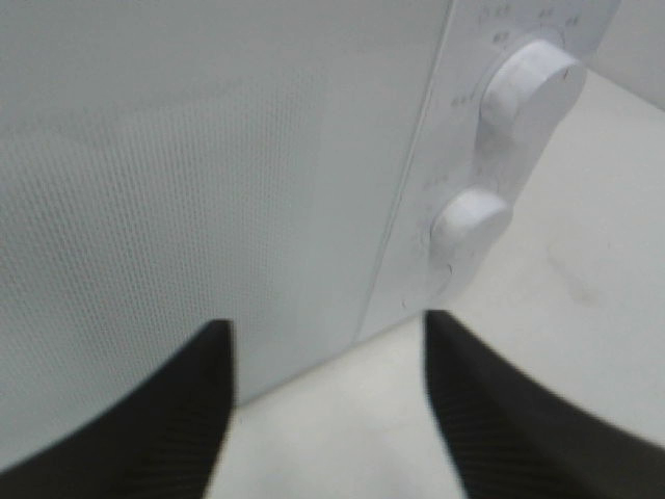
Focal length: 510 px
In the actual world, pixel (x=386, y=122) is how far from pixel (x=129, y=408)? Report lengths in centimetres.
Around 12.0cm, point to point.
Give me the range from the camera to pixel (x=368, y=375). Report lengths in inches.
Approximately 12.2in.
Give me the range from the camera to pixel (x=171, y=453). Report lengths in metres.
Estimated at 0.078m.
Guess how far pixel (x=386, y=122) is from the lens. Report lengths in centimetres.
Close to 17.0cm.
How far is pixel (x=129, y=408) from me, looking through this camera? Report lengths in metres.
Pixel (x=129, y=408) sits about 0.082m away.
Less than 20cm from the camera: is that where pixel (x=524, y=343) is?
no
